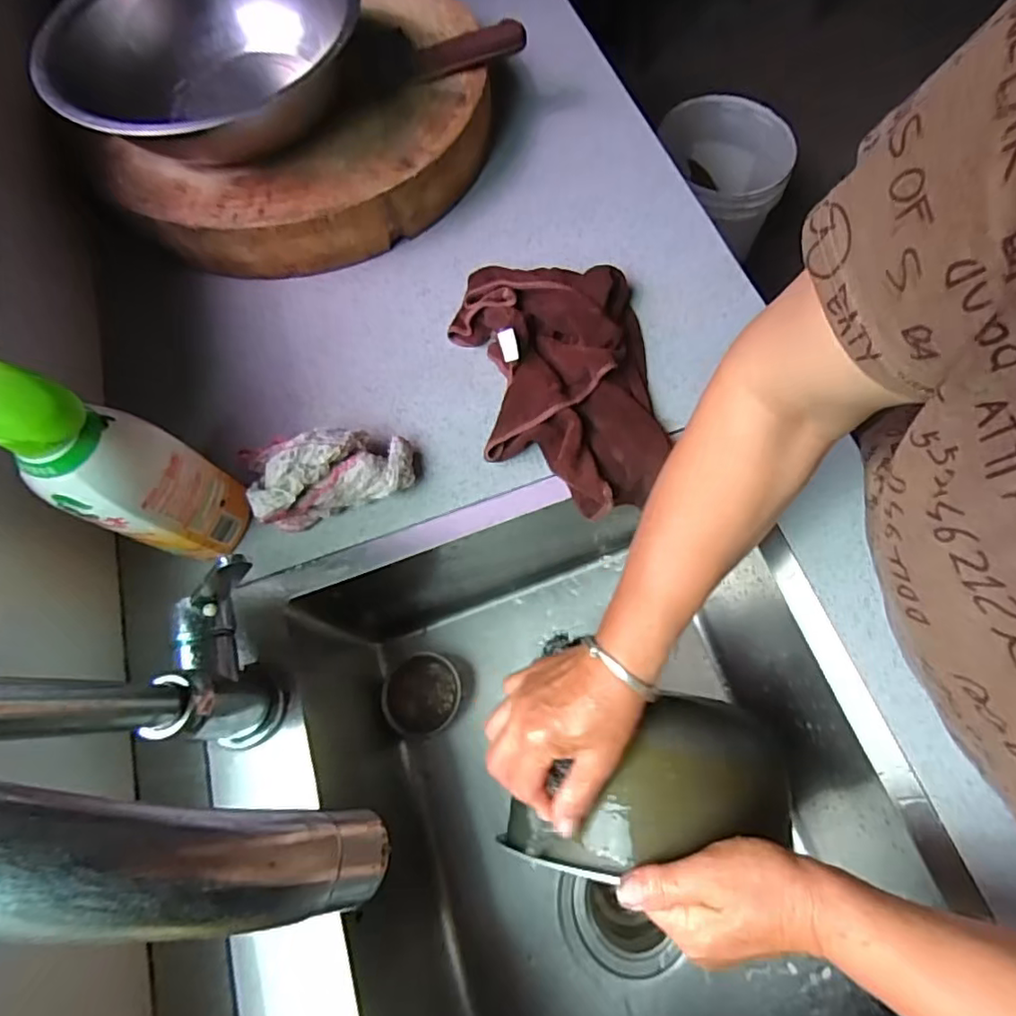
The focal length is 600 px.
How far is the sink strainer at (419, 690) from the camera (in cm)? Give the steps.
Edge pixels: (380, 695), (468, 695)
Real size ≈ 9.0 cm
Size in pixels = 468 − 380 = 88 px
Depth = focal length × real size ÷ size in pixels = 600 × 9.0 ÷ 88 = 61.4 cm
